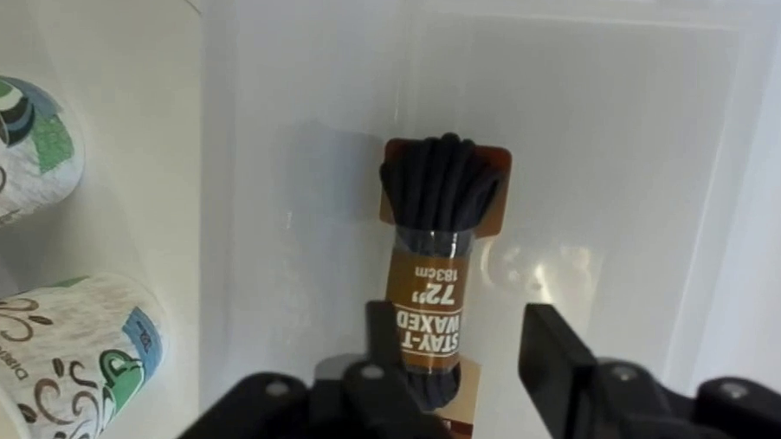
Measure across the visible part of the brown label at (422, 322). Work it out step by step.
Physical size ≈ 4.3 cm
Opposite edges: (418, 368), (429, 256)
Size in pixels = √((429 - 418)² + (368 - 256)²) = 113 px
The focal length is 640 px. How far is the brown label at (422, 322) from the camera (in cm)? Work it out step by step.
Distance = focal length · physical size / size in pixels = 640 · 4.3 / 113 = 24.4 cm
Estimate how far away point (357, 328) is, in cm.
28.9
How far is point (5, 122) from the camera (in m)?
0.248
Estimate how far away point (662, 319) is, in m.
0.252
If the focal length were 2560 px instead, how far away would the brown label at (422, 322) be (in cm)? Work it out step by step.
Distance = focal length · physical size / size in pixels = 2560 · 4.3 / 113 = 97.4 cm
